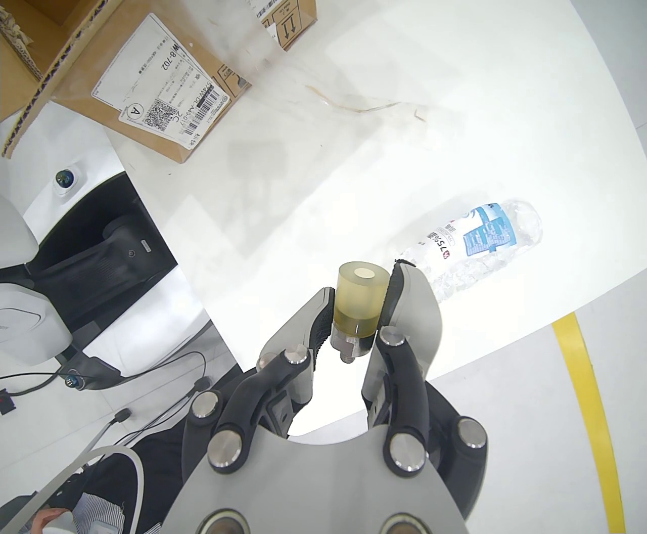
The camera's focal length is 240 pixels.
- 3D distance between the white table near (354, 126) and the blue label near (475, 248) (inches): 8
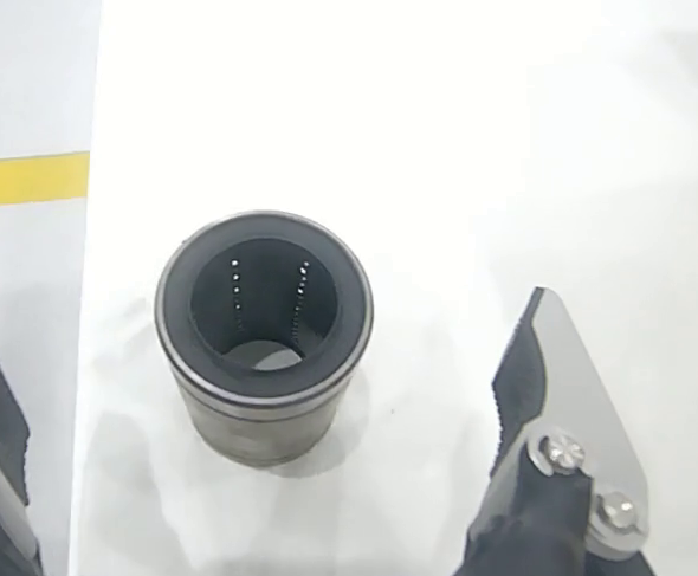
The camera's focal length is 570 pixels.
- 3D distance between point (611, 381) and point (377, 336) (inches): 3
